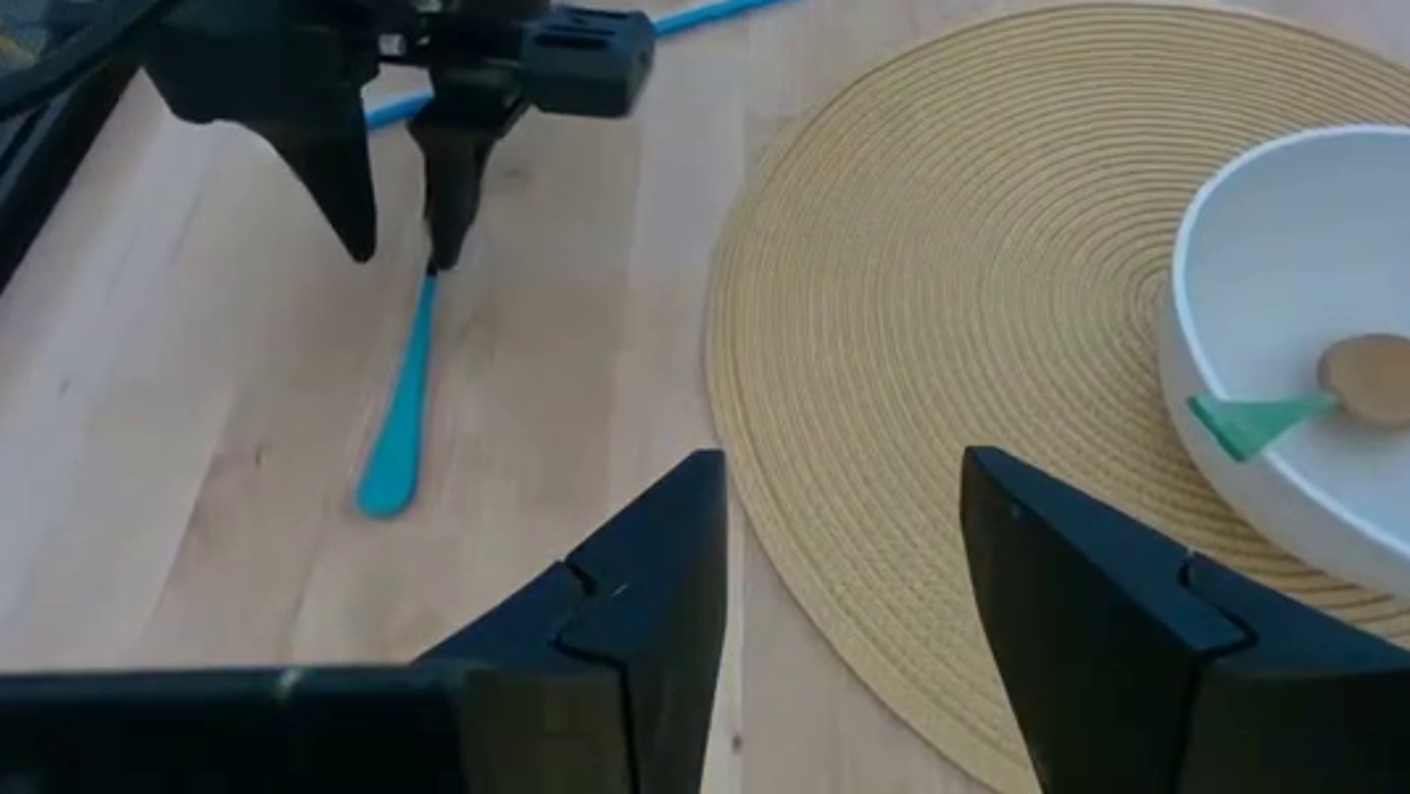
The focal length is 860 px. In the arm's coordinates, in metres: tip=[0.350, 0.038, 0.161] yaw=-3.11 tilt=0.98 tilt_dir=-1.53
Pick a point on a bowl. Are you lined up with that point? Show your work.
Bowl: pixel (1406, 230)
Spot straight below the gripper: (810, 740)
Gap right in the picture ≈ 0.204 m
Gap up in the picture ≈ 0.145 m
Picture right, in the arm's axes = (cos(yaw), sin(yaw)) = (cos(-3.11), sin(-3.11)) = (-1.000, -0.032)
Picture up, in the arm's axes = (-sin(yaw), cos(yaw)) = (0.032, -1.000)
Move = gap right · picture right + gap up · picture up = 0.204 · (-1.000, -0.032) + 0.145 · (0.032, -1.000) = (-0.199, -0.152) m
Target = tip + move = (0.350, 0.038) + (-0.199, -0.152) = (0.151, -0.114) m
Distance to move = √((-0.199)² + (-0.152)²) = 0.250 m
Lined up (within 0.02 m)? 0.250 ≥ 0.02, so no
